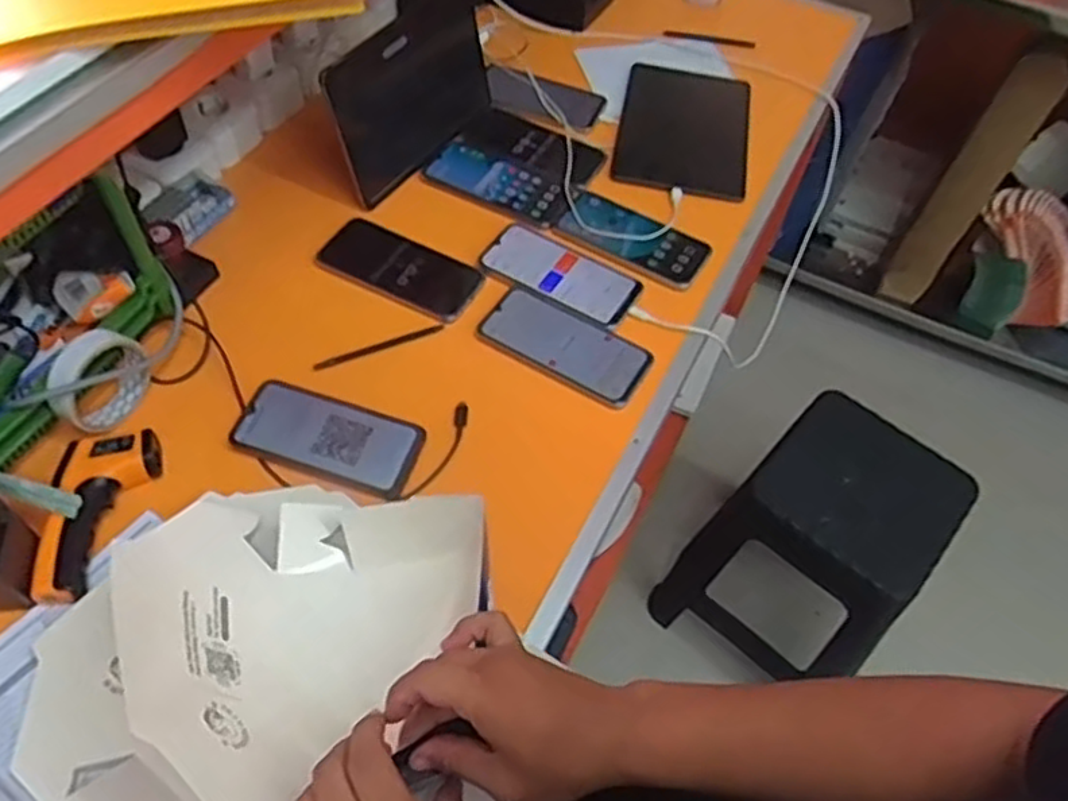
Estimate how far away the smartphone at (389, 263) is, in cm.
87.1
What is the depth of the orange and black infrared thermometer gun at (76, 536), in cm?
66.9
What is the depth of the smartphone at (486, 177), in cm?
96.7
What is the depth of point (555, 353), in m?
0.824
